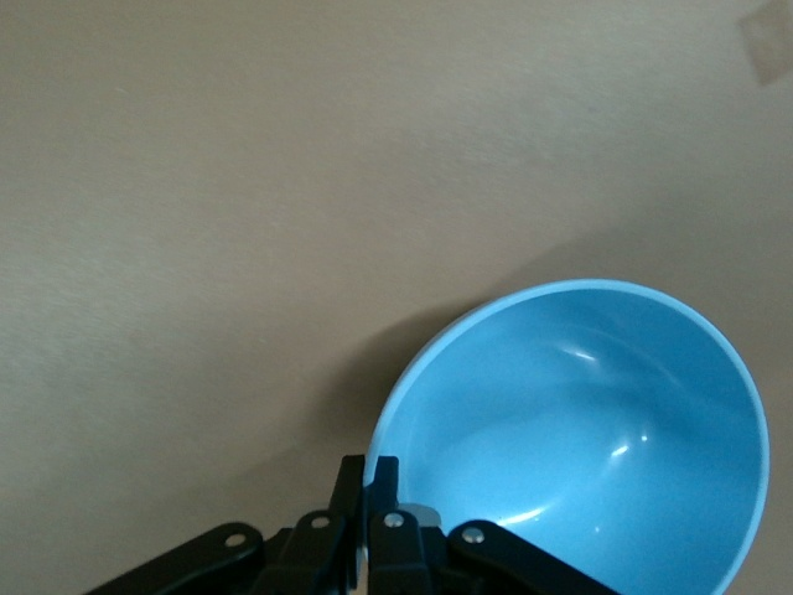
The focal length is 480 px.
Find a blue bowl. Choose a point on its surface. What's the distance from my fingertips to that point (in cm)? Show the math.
Where the fingertips would meet: at (370, 484), depth ≈ 16.4 cm
Blue bowl: at (585, 415), depth ≈ 19.0 cm
Ahead = object depth − fingertip depth = 19.0 − 16.4 = 2.6 cm
Right of the fingertips ≈ 8.4 cm
Down from the fingertips ≈ -1.7 cm
Distance = √(ahead² + right² + down²) = √(2.6² + 8.4² + (-1.7)²) = 9.0 cm
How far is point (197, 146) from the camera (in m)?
0.17
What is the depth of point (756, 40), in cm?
19.3
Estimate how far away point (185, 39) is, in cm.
16.8
